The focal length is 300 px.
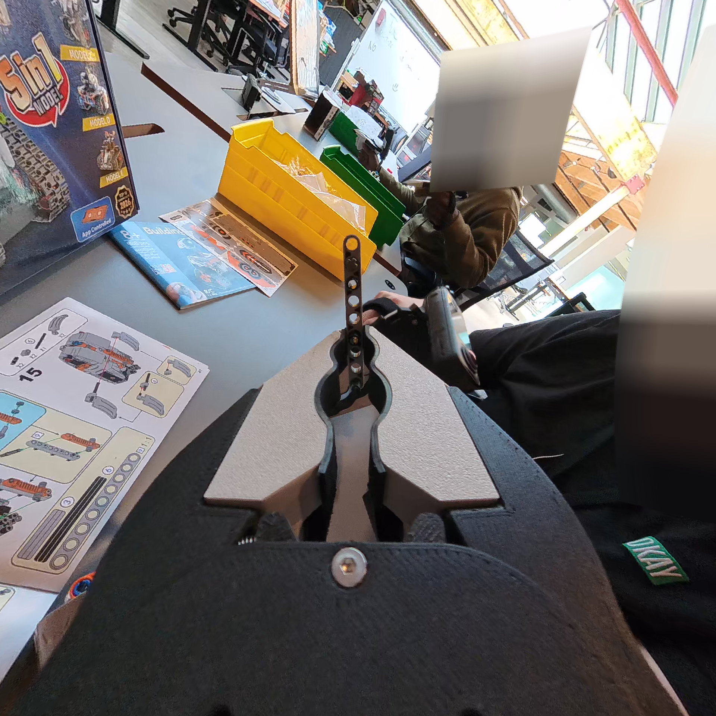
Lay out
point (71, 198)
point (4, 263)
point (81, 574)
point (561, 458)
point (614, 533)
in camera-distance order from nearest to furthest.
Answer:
point (81, 574), point (4, 263), point (71, 198), point (614, 533), point (561, 458)

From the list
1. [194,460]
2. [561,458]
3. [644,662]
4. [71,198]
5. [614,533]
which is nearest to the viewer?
[644,662]

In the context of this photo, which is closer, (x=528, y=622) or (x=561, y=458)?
(x=528, y=622)

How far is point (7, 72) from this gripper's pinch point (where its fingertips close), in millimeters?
270

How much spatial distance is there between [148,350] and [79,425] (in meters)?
0.083

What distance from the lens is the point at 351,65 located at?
2.952 m

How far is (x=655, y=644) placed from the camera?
0.236m

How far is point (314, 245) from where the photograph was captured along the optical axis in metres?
0.555

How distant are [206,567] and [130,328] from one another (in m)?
0.298

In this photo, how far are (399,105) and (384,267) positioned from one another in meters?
3.391

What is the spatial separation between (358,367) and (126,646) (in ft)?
0.351

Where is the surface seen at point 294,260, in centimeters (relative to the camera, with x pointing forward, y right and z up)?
(53.6, -11.3, 17.4)

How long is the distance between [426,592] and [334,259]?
0.570m

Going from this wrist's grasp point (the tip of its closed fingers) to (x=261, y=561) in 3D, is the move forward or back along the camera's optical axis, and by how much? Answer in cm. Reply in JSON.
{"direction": "back", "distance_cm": 10.2}

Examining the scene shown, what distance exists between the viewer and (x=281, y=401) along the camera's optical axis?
90mm

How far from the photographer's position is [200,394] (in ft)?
0.924

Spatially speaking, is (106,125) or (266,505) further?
(106,125)

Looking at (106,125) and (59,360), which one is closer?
(59,360)

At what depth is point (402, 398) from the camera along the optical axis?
0.091 m

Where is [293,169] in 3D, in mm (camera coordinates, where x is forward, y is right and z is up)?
(598, -129, 375)

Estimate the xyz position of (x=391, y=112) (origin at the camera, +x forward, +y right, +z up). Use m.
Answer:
(3.214, 0.357, 2.627)

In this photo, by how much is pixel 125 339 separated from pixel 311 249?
368mm

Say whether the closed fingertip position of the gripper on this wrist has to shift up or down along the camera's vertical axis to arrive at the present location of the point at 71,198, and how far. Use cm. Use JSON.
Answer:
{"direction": "up", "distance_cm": 11.7}

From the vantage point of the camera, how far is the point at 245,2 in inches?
125.23

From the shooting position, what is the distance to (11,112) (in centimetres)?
19.1

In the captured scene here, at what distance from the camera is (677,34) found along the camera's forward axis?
4.281 m

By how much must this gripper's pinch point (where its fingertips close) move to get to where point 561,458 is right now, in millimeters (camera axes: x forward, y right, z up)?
(187, 231, -128)
